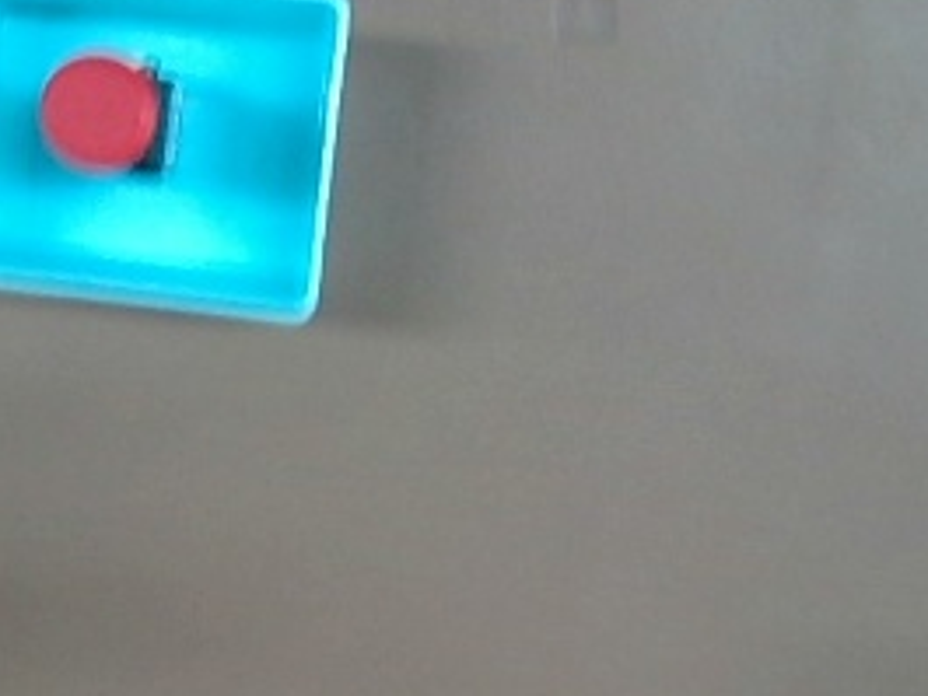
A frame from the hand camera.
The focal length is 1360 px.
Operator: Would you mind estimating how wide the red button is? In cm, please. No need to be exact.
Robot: 4 centimeters.
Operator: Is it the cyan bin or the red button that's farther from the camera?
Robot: The cyan bin.
